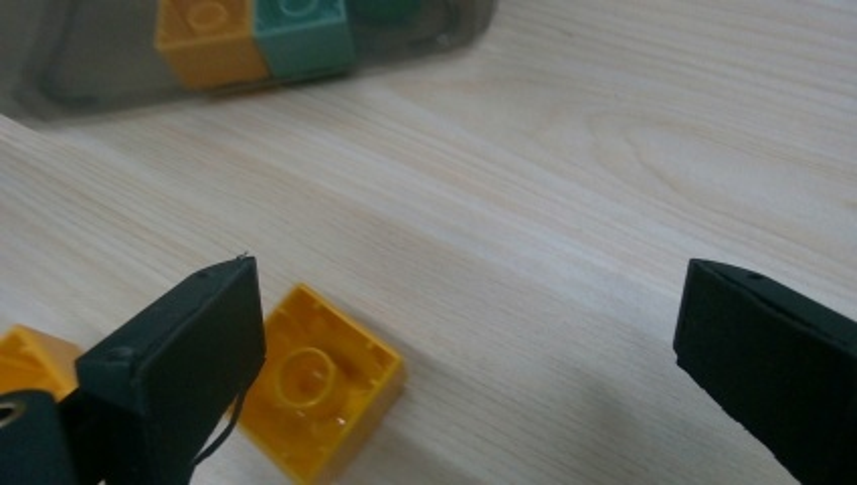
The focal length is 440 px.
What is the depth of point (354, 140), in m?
0.156
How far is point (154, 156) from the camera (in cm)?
15.7
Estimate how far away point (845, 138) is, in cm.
14.7
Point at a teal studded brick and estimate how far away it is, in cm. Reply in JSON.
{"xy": [302, 33], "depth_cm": 14.8}
